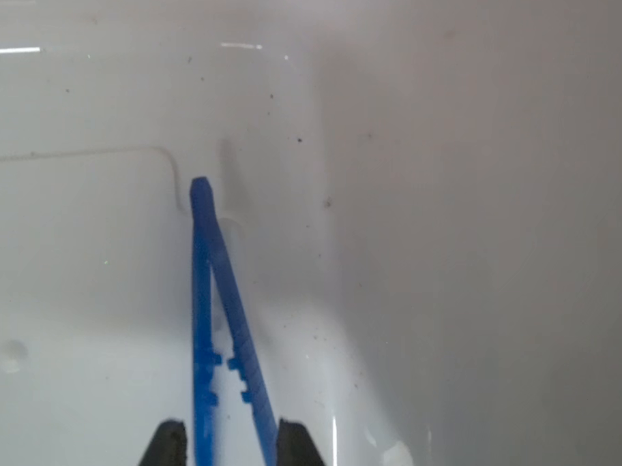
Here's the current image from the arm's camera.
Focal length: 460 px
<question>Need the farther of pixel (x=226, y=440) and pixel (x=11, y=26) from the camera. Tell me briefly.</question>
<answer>Pixel (x=226, y=440), I'd say.</answer>
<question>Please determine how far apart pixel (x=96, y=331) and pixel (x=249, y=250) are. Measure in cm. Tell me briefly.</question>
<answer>About 4.8 centimetres, straight-line.</answer>
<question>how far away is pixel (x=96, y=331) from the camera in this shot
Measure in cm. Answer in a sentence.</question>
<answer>I'd estimate 12.1 centimetres.</answer>
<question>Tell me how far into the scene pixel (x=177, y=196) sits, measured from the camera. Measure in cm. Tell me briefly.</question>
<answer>Roughly 12.8 centimetres.</answer>
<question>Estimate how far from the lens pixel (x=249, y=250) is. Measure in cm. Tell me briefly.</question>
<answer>Approximately 13.8 centimetres.</answer>
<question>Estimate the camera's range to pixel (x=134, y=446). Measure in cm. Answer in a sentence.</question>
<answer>The camera is 12.7 centimetres from pixel (x=134, y=446).</answer>
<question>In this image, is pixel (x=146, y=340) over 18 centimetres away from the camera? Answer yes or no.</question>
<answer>no</answer>
